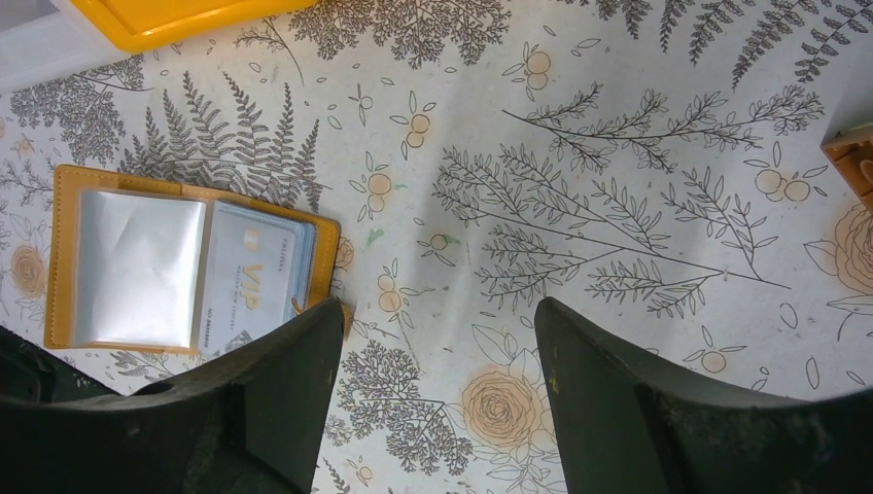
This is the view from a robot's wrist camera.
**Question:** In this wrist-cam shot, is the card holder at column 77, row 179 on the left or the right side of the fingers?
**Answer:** left

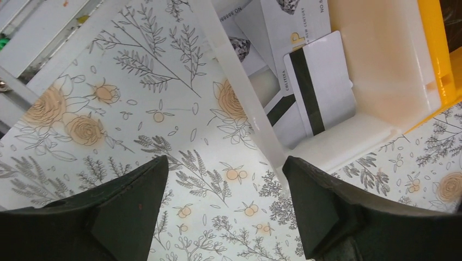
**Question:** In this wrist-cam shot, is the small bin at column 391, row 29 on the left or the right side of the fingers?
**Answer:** right

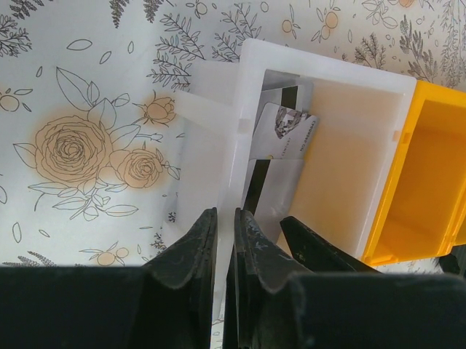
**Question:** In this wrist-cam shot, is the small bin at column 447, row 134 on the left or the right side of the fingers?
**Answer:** right

